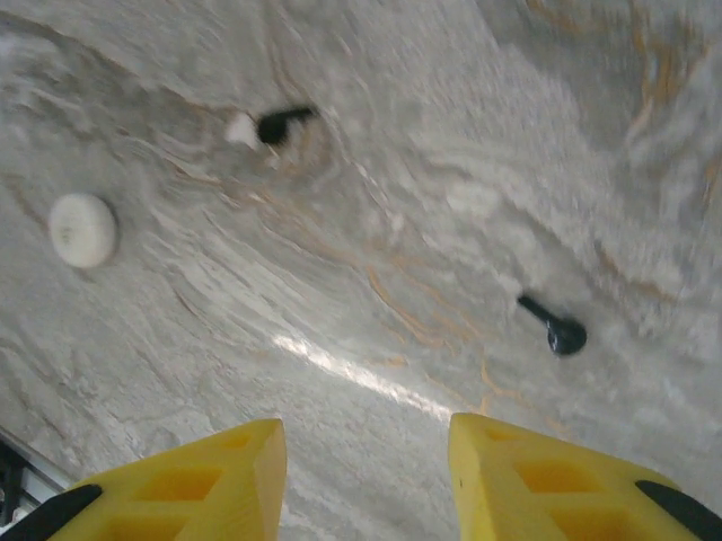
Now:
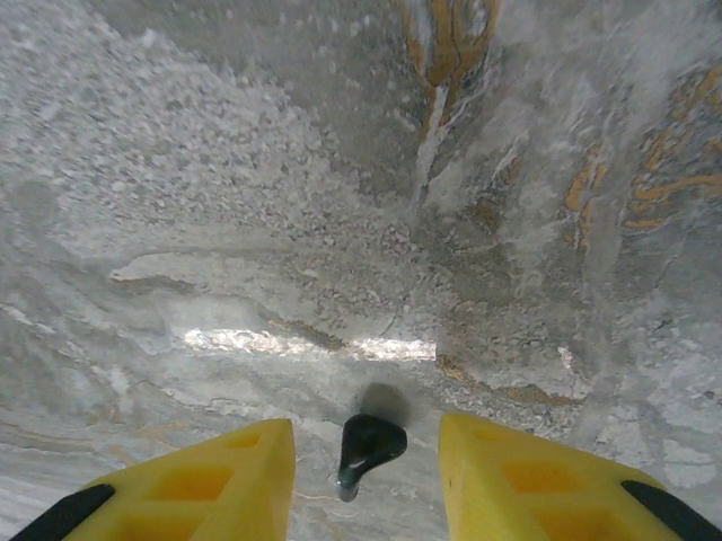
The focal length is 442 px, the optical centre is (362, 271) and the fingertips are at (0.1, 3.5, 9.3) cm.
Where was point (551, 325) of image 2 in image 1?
[676, 244]
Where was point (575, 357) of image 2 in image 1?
[687, 269]
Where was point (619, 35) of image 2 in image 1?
out of view
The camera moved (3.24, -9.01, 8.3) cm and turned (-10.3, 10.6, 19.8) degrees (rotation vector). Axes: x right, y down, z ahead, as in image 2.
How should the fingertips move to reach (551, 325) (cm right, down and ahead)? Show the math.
In image 1: (676, 244)
Lens distortion: small
With the camera's turn undone = (676, 244) rotated by (10.3, -10.6, -19.8) degrees = (540, 84)
Shift in y = 84 - 325 = -241 px
Pixels from centre = 84 - 271 = -187 px
Depth = (focal length · move down - pixels from centre · move ahead) / shift = (442 · (-9.01) - (-187) · 8.3) / (-241) = (-3982.42 - (-1552.1)) / (-241) = -2430.32 / (-241) = 10.1 cm
Right of the camera = (x - centre x) · depth / focal length = (551 - 362) · 10.1 / 442 = 4.3 cm
Down from the camera = (y - centre y) · depth / focal length = (325 - 271) · 10.1 / 442 = 1.2 cm
Offset = (right, down, depth) - fingertips = (4.3, 1.2, 10.1) - (0.1, 3.5, 9.3) = (4.2, -2.3, 0.8) cm
Between the fingers? no
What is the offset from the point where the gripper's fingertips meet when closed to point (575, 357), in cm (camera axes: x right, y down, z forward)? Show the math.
In image 1: (687, 269)
Lens distortion: small
With the camera's turn undone = (687, 269) rotated by (10.3, -10.6, -19.8) degrees = (554, 104)
Shift in y = 104 - 357 = -253 px
Pixels from centre = 104 - 271 = -167 px
Depth = (focal length · move down - pixels from centre · move ahead) / shift = (442 · (-9.01) - (-167) · 8.3) / (-253) = (-3982.42 - (-1386.1)) / (-253) = -2596.32 / (-253) = 10.3 cm
Right of the camera = (x - centre x) · depth / focal length = (575 - 362) · 10.3 / 442 = 5.0 cm
Down from the camera = (y - centre y) · depth / focal length = (357 - 271) · 10.3 / 442 = 2.0 cm
Offset = (right, down, depth) - fingertips = (5.0, 2.0, 10.3) - (0.1, 3.5, 9.3) = (4.9, -1.5, 1.0) cm
Between the fingers? maybe
